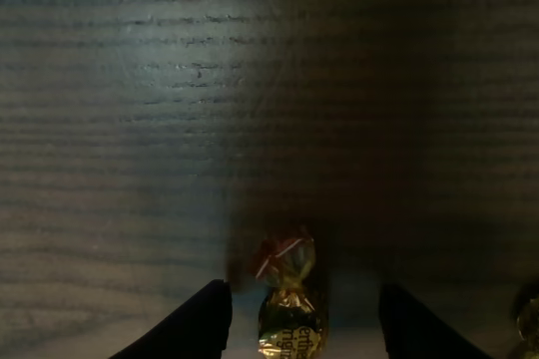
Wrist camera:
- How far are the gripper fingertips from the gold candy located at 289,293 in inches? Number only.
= 0.5
